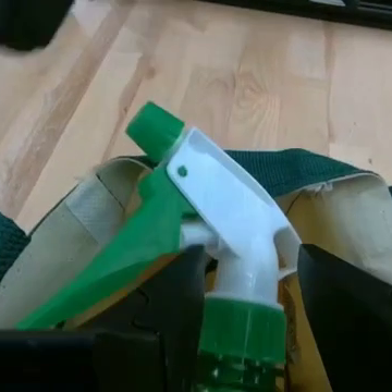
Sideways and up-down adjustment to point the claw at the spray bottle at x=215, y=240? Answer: left by 0.011m; up by 0.006m
